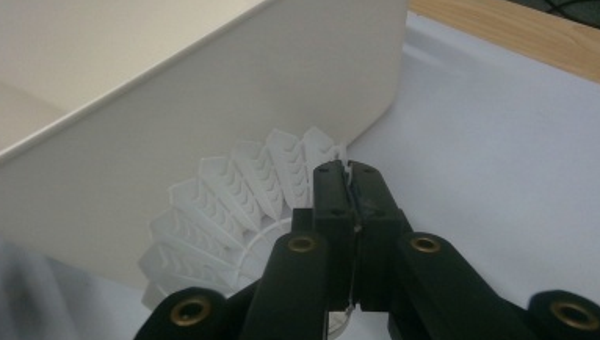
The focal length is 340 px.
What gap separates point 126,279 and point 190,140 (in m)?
0.09

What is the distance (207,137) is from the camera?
0.487 feet

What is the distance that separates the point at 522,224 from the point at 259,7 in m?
0.20

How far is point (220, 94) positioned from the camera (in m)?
0.14

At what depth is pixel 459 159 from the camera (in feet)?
0.80

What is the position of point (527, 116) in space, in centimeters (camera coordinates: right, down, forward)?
(17.2, -4.0, 25.2)

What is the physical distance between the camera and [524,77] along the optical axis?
27.3 cm

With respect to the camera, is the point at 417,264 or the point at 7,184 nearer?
the point at 417,264

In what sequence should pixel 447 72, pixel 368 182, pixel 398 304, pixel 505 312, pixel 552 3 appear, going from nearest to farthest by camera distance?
pixel 505 312
pixel 398 304
pixel 368 182
pixel 447 72
pixel 552 3

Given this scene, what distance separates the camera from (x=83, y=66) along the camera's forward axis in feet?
0.87

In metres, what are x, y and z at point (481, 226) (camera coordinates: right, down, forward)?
(0.116, 0.036, 0.213)

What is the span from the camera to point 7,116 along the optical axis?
226 millimetres

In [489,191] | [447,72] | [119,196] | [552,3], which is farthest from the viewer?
[552,3]

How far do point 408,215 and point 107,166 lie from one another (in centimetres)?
17.7

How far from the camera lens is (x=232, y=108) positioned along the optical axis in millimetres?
149

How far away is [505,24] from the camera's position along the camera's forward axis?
341 millimetres

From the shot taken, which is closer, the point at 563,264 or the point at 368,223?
the point at 368,223

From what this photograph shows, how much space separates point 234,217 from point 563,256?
0.19m

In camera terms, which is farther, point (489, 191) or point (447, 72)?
point (447, 72)

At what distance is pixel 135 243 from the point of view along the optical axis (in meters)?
0.17

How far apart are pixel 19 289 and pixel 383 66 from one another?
0.29 meters

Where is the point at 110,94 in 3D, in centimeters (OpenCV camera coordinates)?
(-6.1, -2.4, 11.1)

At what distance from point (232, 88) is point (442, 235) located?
15.8cm
